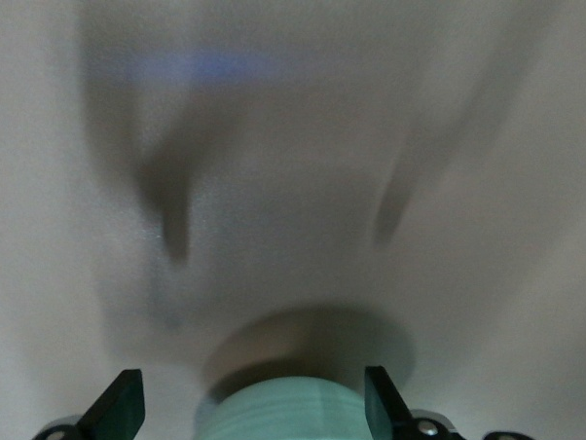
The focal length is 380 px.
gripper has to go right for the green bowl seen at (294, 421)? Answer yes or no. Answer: Yes.
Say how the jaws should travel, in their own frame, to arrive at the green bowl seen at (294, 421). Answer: Right by 0.7 inches, then down by 1.3 inches, then forward by 0.6 inches.
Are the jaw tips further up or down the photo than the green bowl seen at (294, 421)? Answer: Up.
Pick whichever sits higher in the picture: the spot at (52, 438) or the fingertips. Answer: The fingertips.
